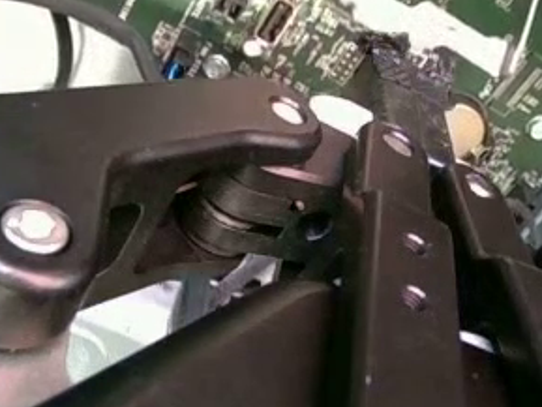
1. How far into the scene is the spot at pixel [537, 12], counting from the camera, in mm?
204 millimetres
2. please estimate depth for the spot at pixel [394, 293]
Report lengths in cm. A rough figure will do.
8 centimetres
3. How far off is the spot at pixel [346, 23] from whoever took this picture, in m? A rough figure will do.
0.21 metres
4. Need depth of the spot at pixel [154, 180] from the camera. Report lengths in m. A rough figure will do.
0.10 metres
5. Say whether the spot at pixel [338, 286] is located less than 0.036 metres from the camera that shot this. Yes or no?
No
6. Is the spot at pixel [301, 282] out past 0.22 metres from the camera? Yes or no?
No
